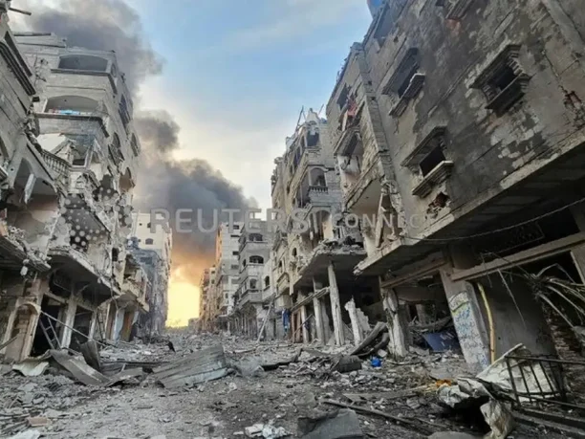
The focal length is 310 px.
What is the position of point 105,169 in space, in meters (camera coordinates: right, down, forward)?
(-11.24, -2.97, 17.66)

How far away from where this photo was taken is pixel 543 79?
6223mm

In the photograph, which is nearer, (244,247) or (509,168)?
(509,168)

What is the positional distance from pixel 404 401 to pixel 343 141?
1055cm

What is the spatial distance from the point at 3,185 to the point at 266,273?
26.5 meters

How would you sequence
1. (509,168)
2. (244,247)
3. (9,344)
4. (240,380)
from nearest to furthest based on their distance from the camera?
(509,168)
(240,380)
(9,344)
(244,247)

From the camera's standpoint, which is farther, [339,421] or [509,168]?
[509,168]

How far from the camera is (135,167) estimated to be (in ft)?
82.4

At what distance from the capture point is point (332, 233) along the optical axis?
58.7 feet

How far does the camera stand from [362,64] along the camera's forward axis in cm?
1313

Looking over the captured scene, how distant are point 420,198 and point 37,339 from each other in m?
19.4

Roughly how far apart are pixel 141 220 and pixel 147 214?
1.97 metres

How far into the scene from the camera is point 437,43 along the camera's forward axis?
9.11 m

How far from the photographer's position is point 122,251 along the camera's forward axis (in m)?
19.7

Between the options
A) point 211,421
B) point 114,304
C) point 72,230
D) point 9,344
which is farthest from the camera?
point 114,304

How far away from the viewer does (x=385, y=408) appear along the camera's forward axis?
5.81 metres

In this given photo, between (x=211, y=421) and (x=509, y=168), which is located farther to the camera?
(x=509, y=168)

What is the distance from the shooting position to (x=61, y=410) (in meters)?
5.77

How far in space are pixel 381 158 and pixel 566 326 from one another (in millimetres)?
6559

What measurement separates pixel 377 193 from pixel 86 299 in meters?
17.4

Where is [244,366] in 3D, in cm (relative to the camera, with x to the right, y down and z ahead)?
(-154, 457, 951)

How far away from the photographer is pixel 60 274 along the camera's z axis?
14.0 m

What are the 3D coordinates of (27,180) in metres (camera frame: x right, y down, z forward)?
(-9.77, -1.43, 10.60)
